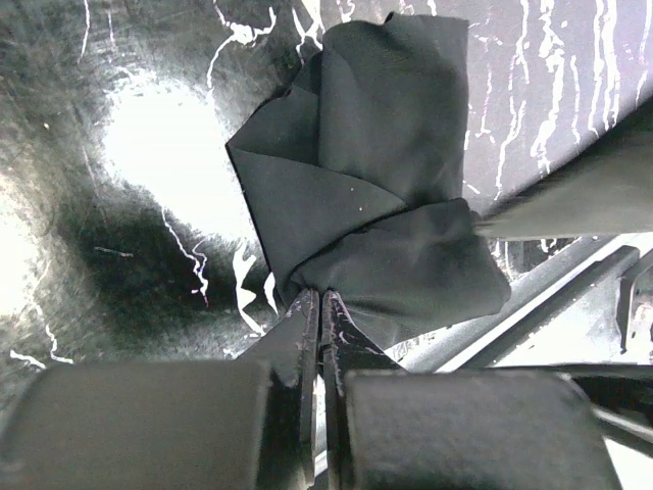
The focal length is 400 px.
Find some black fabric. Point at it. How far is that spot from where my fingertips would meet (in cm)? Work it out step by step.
Where the fingertips would meet: at (322, 300), depth ≈ 14.9 cm
Black fabric: at (348, 163), depth ≈ 14.5 cm
Forward = object depth − fingertip depth = 14.5 − 14.9 = -0.4 cm
Right of the fingertips ≈ 0.9 cm
Down from the fingertips ≈ -5.0 cm
Distance = √(forward² + right² + down²) = √((-0.4)² + 0.9² + (-5.0)²) = 5.1 cm
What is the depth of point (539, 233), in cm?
14.5
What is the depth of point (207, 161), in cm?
12.3
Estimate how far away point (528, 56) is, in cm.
19.0
